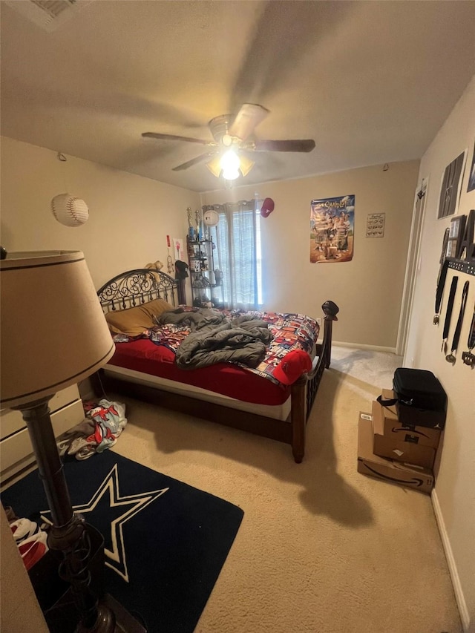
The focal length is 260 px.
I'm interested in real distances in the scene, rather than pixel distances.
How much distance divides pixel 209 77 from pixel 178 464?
100 inches

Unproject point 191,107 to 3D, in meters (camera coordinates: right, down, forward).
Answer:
(-0.31, -1.42, 1.73)

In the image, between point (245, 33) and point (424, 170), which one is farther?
point (424, 170)

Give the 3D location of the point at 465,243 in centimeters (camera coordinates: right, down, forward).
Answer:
(124, -39, 138)

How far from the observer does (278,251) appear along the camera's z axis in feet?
13.2

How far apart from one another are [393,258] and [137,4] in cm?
348

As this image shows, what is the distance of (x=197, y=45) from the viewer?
1.21 metres

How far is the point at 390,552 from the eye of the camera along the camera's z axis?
1350 millimetres

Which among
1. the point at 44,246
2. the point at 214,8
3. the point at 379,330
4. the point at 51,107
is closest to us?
the point at 214,8

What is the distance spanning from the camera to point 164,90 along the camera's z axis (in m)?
1.55

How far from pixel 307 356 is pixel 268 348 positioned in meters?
0.46

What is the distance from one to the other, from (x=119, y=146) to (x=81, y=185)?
2.11 ft

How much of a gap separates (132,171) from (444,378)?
12.1ft

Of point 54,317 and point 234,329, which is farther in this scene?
point 234,329

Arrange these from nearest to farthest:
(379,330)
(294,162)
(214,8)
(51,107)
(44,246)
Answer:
(214,8) → (51,107) → (44,246) → (294,162) → (379,330)

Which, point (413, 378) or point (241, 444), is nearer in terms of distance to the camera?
point (413, 378)

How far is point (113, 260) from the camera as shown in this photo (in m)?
3.05

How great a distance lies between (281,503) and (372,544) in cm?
51

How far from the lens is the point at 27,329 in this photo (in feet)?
1.79

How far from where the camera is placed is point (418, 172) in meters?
3.05

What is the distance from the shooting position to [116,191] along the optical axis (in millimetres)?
3004

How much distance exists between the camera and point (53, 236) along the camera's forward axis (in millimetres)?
2441

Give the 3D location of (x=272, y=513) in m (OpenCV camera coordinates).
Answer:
(0.21, 1.21, 1.56)
